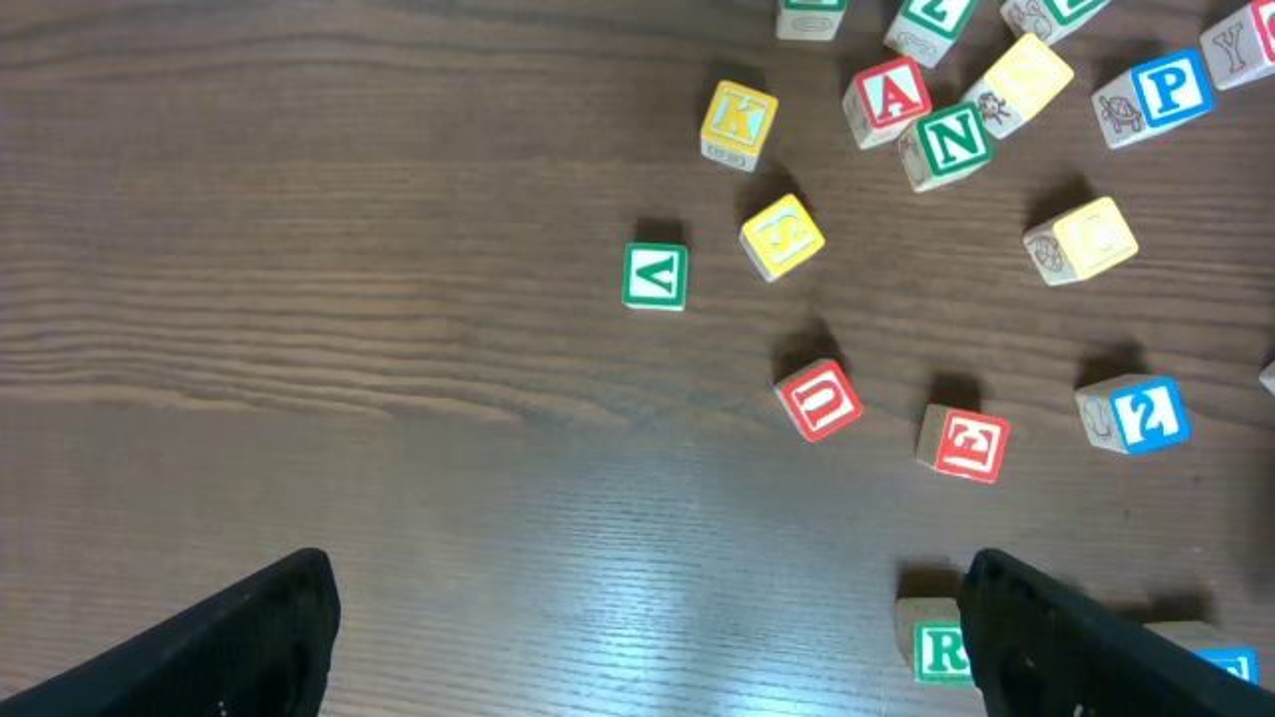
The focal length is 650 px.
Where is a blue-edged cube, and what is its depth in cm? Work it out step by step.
Location: (1158, 96)
Edges: (1141, 64), (1164, 132)
Size in pixels = √((1164 - 1141)² + (132 - 64)²) = 72 px
Physical size ≈ 3.3 cm
Distance = focal length · physical size / size in pixels = 650 · 3.3 / 72 = 29.8 cm
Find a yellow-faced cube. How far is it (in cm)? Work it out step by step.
Location: (781, 238)
Edges: (751, 257), (809, 219)
Size in pixels = √((809 - 751)² + (257 - 219)²) = 69 px
Physical size ≈ 3.3 cm
Distance = focal length · physical size / size in pixels = 650 · 3.3 / 69 = 31.1 cm
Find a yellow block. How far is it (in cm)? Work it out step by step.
Location: (1028, 76)
Edges: (1006, 99), (1052, 52)
Size in pixels = √((1052 - 1006)² + (99 - 52)²) = 66 px
Physical size ≈ 3.0 cm
Distance = focal length · physical size / size in pixels = 650 · 3.0 / 66 = 29.5 cm
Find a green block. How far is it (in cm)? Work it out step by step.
Location: (658, 261)
Edges: (653, 309), (657, 244)
Size in pixels = √((657 - 653)² + (309 - 244)²) = 65 px
Physical size ≈ 3.2 cm
Distance = focal length · physical size / size in pixels = 650 · 3.2 / 65 = 32.0 cm
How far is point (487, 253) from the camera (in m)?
0.357
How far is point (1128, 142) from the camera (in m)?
0.317
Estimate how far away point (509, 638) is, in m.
0.357
